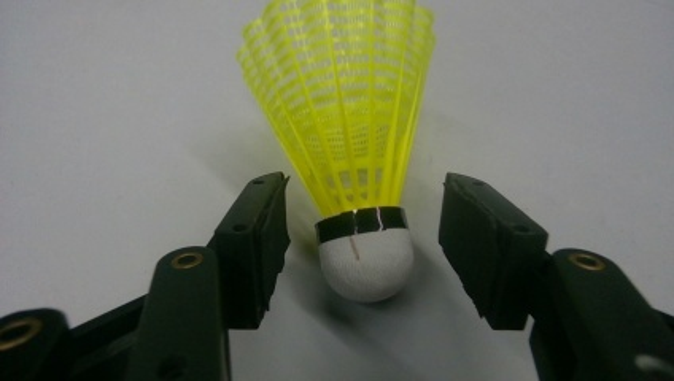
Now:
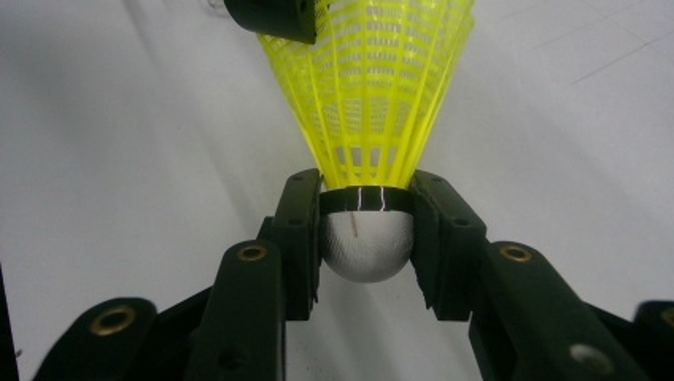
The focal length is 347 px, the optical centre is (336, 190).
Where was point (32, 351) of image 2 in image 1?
out of view
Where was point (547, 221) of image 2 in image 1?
[215, 0]
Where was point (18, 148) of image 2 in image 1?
out of view
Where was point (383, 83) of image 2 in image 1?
moved
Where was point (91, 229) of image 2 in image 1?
out of view
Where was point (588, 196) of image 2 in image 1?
out of view
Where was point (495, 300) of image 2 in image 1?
on the gripper
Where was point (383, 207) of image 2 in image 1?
moved
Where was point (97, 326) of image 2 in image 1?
on the gripper
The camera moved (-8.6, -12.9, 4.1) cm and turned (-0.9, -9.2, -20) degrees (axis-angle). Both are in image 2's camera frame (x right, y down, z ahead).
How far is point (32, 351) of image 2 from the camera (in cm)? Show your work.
In image 1: out of view, so can't triangulate
Estimated depth: about 11.1 cm
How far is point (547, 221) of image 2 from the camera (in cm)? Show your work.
In image 1: (215, 0)
Lens distortion: small
With the camera's turn undone = (215, 0) rotated by (0.9, 9.2, 20) degrees = (343, -22)
Disparity in y = -22 - 221 = -243 px
Pixels from centre = -22 - 190 = -212 px
Depth = (focal length * move down - pixels from centre * move ahead) / disparity = (347 * (-12.9) - (-212) * 4.1) / (-243) = (-4476.3 - (-869.2)) / (-243) = -3607.1 / (-243) = 14.8 cm
